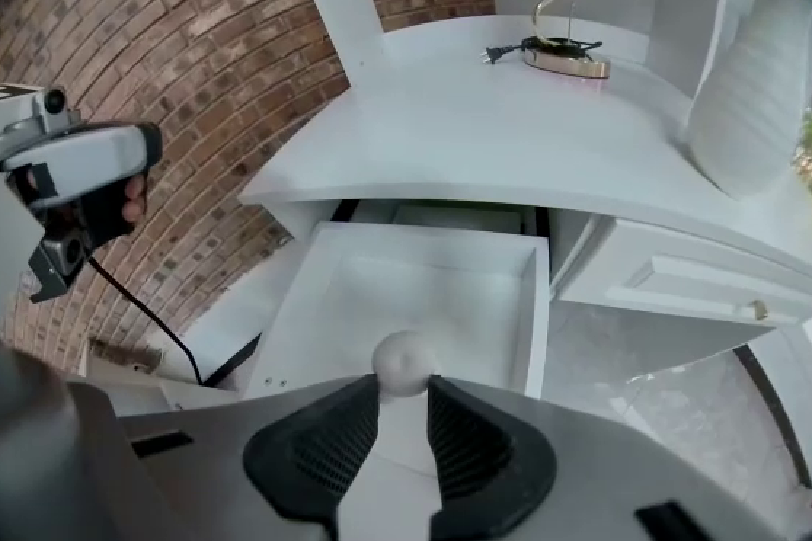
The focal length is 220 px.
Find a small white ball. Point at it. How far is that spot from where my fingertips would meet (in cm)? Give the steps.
Where the fingertips would meet: pixel (389, 372), depth: about 10.7 cm
Small white ball: pixel (403, 362), depth: about 11.1 cm
Ahead = object depth - fingertip depth = 11.1 - 10.7 = 0.4 cm
Right of the fingertips: about 0.7 cm
Down from the fingertips: about -0.4 cm
Total distance = sqrt(ahead^2 + right^2 + down^2) = sqrt(0.4^2 + 0.7^2 + (-0.4)^2) = 0.9 cm
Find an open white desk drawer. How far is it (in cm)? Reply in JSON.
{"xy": [534, 314], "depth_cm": 19.9}
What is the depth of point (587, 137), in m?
0.142
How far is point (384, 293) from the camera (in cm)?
34.7
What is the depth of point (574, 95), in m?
0.185
